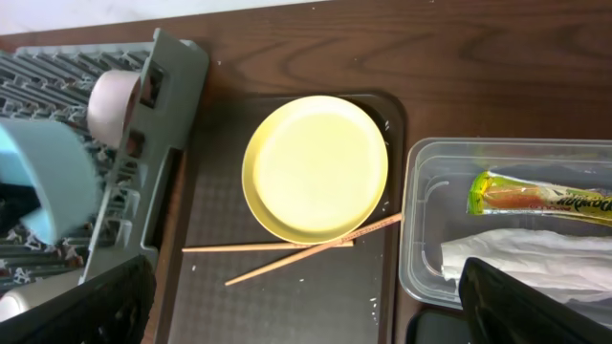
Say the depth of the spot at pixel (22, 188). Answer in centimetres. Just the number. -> 29.3
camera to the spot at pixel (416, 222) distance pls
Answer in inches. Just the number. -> 13.2
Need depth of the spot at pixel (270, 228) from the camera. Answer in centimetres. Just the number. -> 38.0
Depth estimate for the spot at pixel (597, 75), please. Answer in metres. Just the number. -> 0.314
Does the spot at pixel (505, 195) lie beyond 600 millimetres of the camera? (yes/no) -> no
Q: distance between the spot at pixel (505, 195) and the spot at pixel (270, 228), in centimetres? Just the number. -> 25.3
